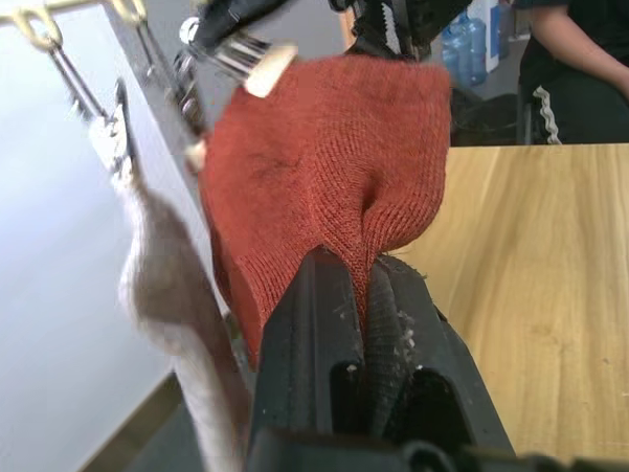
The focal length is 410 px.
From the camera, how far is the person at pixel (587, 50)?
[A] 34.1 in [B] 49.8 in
[A] 34.1 in
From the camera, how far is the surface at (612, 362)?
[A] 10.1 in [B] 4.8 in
[A] 10.1 in
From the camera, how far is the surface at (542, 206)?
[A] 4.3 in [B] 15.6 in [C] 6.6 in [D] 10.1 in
[B] 15.6 in
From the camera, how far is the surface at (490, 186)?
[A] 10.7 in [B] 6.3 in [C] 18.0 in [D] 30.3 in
[C] 18.0 in
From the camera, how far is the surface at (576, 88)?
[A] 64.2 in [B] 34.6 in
[B] 34.6 in
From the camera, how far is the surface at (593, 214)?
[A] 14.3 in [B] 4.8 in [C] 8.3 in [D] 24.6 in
[A] 14.3 in
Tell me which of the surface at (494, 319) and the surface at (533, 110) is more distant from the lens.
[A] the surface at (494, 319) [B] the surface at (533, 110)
[B] the surface at (533, 110)
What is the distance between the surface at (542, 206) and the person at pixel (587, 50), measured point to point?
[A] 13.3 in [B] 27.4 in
[B] 27.4 in
